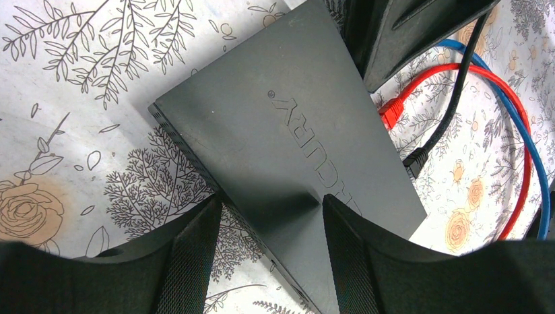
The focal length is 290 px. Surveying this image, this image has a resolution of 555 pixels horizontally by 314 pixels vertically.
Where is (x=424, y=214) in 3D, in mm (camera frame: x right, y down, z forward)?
(101, 39, 197)

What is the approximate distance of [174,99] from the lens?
0.12 m

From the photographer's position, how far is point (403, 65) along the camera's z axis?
165 mm

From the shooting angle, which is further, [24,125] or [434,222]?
[434,222]

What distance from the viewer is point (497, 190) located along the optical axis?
29.5 centimetres

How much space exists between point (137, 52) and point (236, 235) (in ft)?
0.34

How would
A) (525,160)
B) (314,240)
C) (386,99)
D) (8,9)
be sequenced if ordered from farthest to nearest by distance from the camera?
(525,160), (386,99), (314,240), (8,9)

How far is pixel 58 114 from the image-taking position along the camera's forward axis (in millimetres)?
117

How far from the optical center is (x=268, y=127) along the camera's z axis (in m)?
0.14

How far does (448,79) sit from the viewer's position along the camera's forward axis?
0.24m

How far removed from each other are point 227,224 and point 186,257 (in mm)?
65

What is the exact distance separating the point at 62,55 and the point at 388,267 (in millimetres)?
141

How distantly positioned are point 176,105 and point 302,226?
8.4 centimetres

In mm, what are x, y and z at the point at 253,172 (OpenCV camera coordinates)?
(-11, 7, 134)

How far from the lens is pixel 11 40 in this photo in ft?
0.36

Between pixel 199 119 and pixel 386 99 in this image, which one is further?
pixel 386 99

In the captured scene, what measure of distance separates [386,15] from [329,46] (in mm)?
31

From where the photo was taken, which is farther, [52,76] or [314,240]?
[314,240]

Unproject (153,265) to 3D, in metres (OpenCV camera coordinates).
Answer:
(-0.029, 0.025, 0.067)

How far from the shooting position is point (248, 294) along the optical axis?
164 mm

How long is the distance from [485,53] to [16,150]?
1.141ft

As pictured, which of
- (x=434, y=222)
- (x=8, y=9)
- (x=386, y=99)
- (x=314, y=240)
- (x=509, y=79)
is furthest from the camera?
(x=509, y=79)

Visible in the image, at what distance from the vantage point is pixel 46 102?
116 mm
